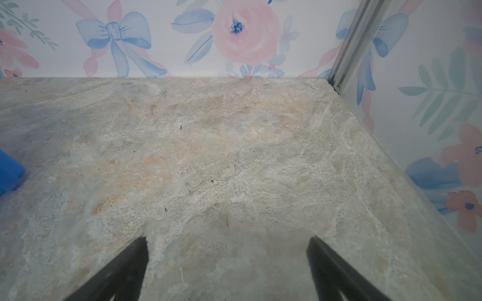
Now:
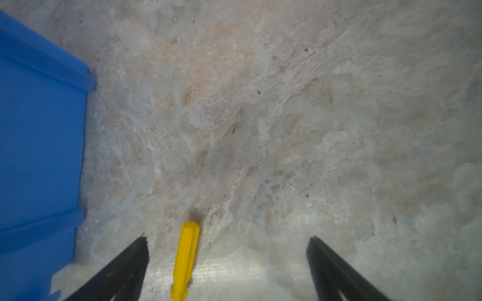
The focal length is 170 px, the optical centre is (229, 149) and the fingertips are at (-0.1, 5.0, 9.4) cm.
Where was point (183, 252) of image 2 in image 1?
out of view
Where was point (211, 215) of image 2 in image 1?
out of view
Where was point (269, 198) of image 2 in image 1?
out of view
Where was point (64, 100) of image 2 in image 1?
out of view
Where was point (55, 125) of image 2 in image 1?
out of view
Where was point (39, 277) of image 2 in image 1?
out of view
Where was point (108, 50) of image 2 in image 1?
[53, 161]
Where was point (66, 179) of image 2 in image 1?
out of view
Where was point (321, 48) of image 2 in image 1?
[223, 181]
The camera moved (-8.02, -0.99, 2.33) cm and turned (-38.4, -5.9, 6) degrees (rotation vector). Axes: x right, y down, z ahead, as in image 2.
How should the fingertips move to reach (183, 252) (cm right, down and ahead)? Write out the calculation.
Match in image 1: out of view, so can't triangulate
Estimated depth ≈ 16.2 cm
Right of the camera ≈ -4.4 cm
Down from the camera ≈ 9.1 cm
Offset = (right, down, depth) - fingertips = (-4.4, 9.1, 16.2) - (-0.1, 5.0, 9.4) = (-4.3, 4.1, 6.8) cm
If I closed now, would that point be between the fingertips? no
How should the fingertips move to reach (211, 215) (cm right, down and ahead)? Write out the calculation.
Match in image 1: out of view, so can't triangulate
Estimated depth ≈ 17.3 cm
Right of the camera ≈ -1.8 cm
Down from the camera ≈ 6.3 cm
Offset = (right, down, depth) - fingertips = (-1.8, 6.3, 17.3) - (-0.1, 5.0, 9.4) = (-1.7, 1.3, 7.9) cm
If I closed now, would that point be between the fingertips? no
